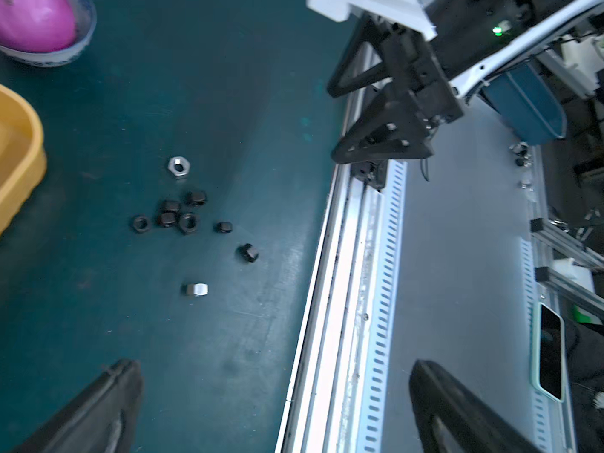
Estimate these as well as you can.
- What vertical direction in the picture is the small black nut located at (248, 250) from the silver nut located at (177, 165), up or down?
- Down
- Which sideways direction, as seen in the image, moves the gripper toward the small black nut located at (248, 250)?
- Left
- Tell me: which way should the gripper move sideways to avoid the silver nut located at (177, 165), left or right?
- Right
